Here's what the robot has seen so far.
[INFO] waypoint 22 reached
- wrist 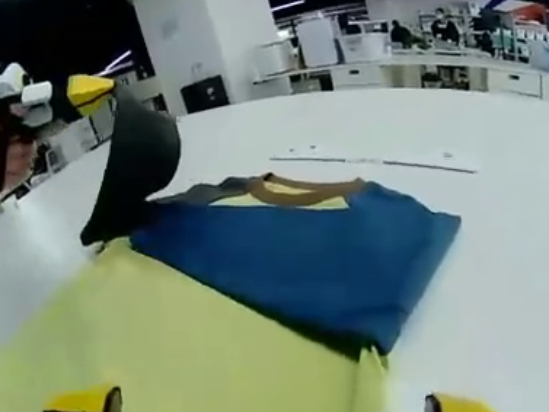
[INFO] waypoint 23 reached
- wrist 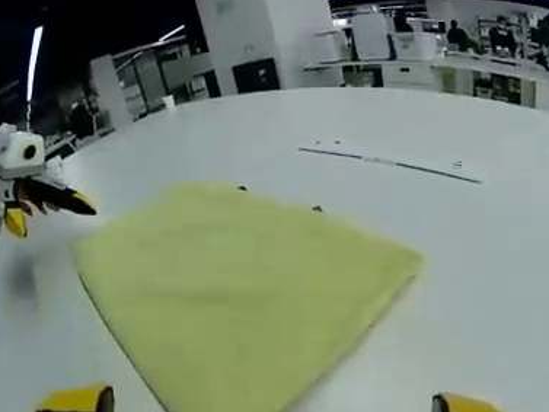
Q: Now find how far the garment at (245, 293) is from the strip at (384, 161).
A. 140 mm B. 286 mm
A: B
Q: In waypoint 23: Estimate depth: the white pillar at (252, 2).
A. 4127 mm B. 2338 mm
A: B
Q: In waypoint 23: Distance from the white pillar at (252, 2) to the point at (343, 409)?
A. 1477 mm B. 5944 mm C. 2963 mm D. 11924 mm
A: C
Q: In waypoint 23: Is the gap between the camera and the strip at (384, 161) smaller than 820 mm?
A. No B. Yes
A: B
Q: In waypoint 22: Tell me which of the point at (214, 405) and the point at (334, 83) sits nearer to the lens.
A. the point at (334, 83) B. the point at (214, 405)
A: B
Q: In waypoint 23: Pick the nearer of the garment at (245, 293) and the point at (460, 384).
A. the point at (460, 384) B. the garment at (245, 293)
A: A
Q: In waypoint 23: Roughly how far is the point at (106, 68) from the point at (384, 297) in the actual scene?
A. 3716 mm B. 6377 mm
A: B
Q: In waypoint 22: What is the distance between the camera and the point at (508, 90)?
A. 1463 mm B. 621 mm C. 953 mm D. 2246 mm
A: A
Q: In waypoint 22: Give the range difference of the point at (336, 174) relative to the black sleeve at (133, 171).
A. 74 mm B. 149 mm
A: A
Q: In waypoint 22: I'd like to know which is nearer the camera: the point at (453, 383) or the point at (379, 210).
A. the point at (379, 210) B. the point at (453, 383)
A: B
